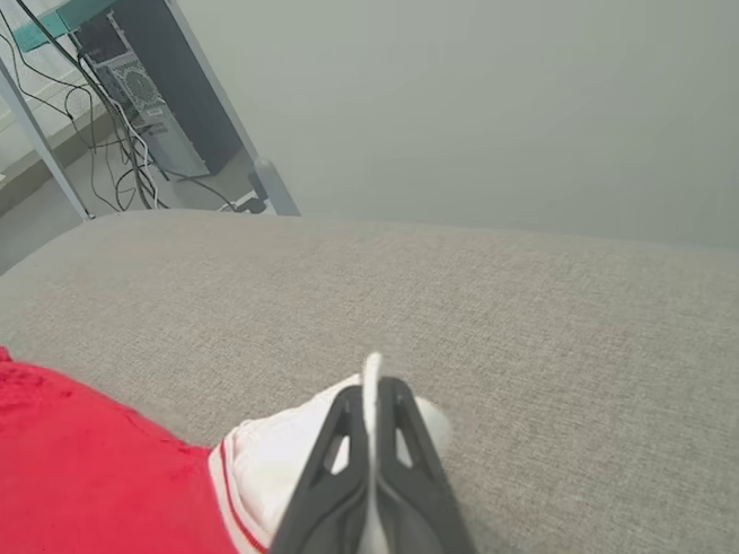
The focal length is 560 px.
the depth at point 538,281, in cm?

29.3 centimeters.

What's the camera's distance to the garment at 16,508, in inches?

10.2 inches.

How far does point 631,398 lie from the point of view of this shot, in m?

0.219 meters.

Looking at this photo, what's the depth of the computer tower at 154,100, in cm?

108.2 centimeters.

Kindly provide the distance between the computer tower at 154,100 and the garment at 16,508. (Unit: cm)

97.1 centimeters.

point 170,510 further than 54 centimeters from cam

No.

